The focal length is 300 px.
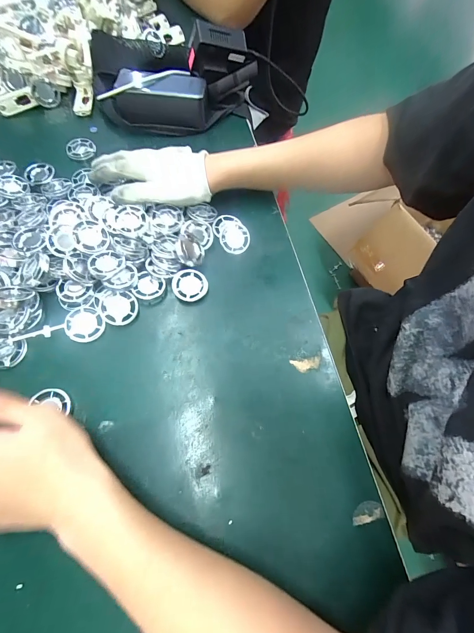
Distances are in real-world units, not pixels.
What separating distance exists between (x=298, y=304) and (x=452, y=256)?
0.526ft

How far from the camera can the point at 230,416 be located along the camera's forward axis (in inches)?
12.04

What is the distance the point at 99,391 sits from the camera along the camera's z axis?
1.011 feet

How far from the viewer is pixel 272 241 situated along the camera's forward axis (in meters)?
0.395

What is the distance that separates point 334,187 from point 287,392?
0.948 feet

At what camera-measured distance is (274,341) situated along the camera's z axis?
339 mm

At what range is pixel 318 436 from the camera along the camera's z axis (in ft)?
0.988

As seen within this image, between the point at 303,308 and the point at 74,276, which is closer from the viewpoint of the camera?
the point at 74,276

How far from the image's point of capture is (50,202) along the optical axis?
395 mm

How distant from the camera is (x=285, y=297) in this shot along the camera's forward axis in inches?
14.40

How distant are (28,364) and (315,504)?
32.0 centimetres

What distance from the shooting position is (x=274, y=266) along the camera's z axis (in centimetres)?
38.4

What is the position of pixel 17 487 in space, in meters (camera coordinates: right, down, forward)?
(-0.161, 0.125, 0.219)

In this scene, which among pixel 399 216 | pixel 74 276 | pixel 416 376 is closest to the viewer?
pixel 74 276

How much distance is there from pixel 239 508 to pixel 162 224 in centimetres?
31.7

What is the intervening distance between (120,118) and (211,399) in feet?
1.468

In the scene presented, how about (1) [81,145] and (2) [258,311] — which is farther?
(1) [81,145]

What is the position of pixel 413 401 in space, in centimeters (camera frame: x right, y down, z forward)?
(20.7, 10.0, 35.0)

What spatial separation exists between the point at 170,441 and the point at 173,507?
56 millimetres

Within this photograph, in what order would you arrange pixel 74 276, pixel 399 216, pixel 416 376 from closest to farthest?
pixel 74 276 < pixel 416 376 < pixel 399 216

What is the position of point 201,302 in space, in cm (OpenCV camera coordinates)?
(-4.2, -1.6, 35.4)

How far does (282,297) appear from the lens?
14.42 inches

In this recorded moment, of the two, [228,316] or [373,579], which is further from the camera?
[228,316]
